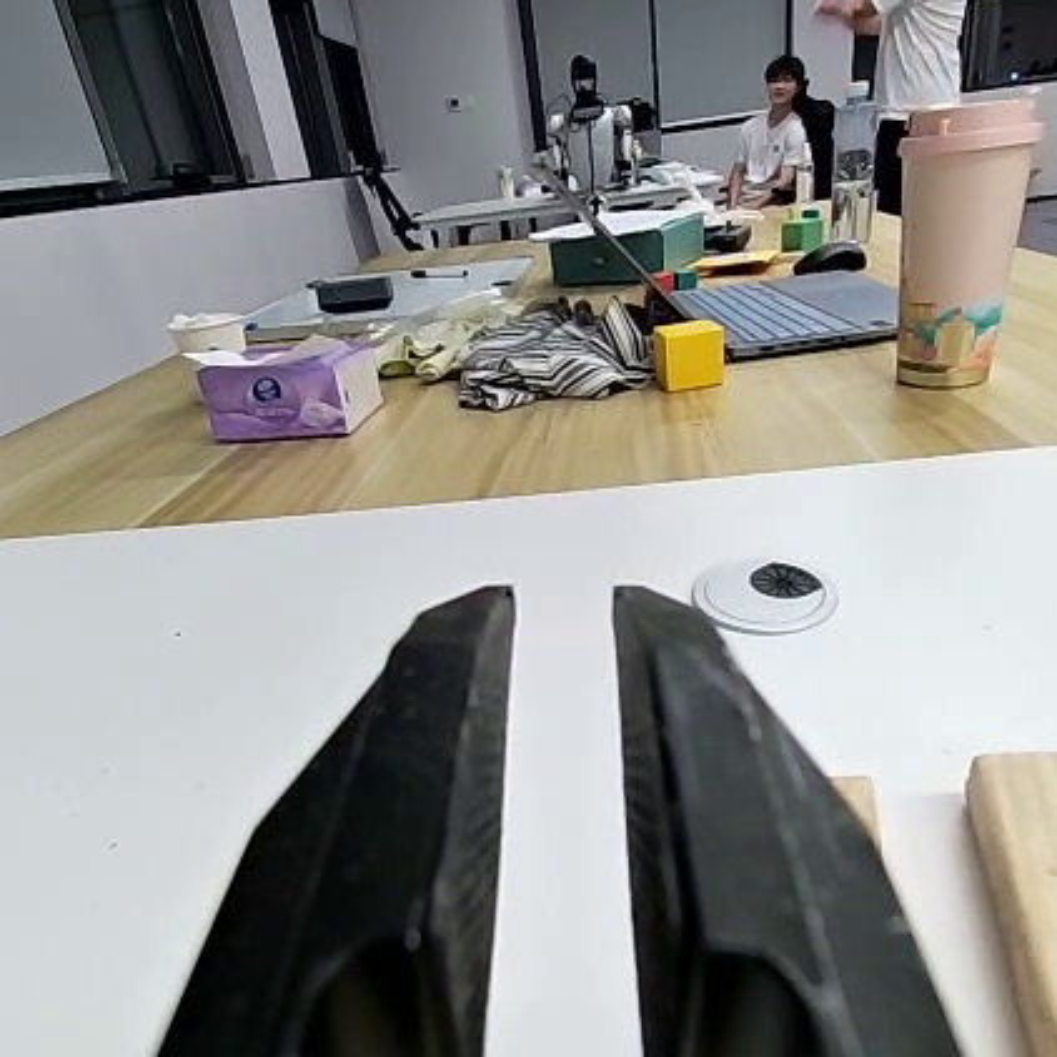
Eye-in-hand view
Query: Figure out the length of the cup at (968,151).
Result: 171 mm
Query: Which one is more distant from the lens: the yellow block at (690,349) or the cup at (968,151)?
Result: The yellow block
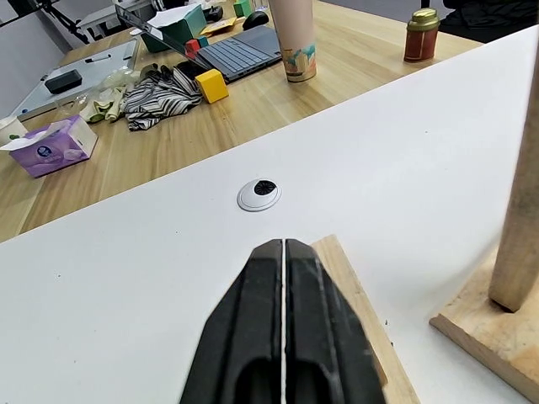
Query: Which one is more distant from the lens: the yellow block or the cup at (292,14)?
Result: The yellow block
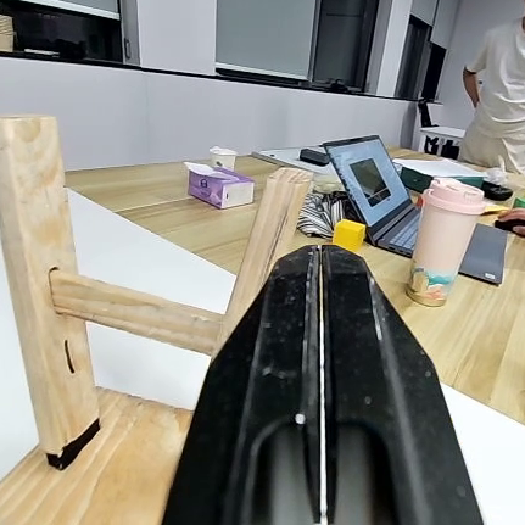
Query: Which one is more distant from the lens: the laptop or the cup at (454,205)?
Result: The laptop
